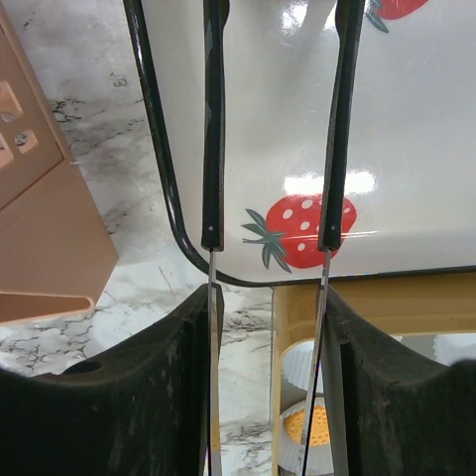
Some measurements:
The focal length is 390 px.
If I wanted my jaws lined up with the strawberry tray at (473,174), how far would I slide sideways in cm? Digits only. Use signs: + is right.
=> +11.0
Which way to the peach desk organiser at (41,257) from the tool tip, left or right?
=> left
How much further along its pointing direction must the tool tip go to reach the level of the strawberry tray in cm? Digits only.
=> 8.4
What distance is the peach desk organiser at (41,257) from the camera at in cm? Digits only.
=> 15.8
